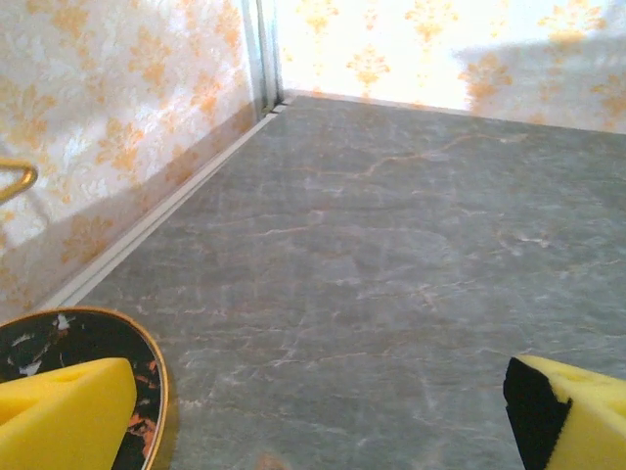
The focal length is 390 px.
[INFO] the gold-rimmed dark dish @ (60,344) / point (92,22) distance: 26 centimeters
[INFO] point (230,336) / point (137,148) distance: 25 centimeters
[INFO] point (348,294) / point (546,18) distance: 37 centimeters
